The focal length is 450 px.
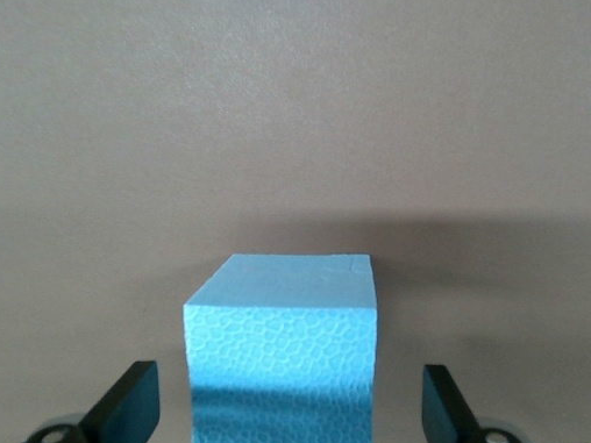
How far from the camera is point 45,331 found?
0.705 feet

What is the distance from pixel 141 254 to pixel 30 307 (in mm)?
60

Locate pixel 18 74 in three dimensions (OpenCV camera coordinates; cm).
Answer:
(-11.8, -6.2, 19.6)

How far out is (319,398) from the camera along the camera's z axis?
137 millimetres

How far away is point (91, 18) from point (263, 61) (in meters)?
0.074

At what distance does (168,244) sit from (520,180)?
15.2 centimetres

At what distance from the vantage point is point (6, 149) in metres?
0.202

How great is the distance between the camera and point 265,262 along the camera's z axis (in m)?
0.186

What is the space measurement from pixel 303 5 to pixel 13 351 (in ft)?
0.668

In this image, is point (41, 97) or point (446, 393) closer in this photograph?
point (446, 393)

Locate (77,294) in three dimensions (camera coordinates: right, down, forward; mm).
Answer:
(-98, 33, 210)

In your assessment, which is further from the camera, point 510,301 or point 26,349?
point 26,349

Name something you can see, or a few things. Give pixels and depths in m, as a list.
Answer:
- sky-blue foam cube (280,390): 0.138 m

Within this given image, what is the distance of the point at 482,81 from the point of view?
0.174 metres

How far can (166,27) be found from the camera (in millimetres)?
185

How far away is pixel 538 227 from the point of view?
7.13 inches

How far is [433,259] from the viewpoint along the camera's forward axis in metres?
0.188
